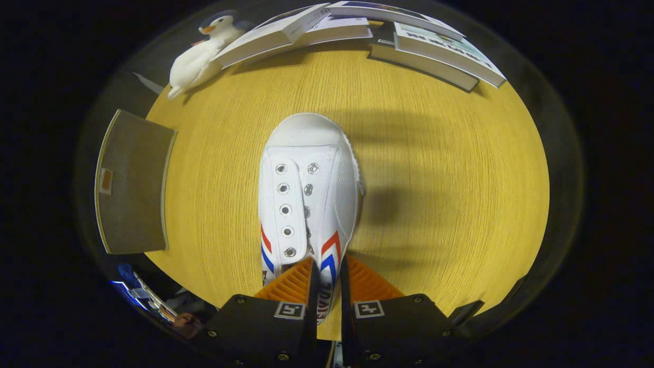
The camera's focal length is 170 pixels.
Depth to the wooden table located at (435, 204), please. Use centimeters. Estimated at 16 cm.
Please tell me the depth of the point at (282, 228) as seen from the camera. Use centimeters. 13 cm from the camera.
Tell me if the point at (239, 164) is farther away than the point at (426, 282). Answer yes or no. yes
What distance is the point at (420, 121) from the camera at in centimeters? About 17 cm.
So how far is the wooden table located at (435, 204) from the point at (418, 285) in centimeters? 11 cm
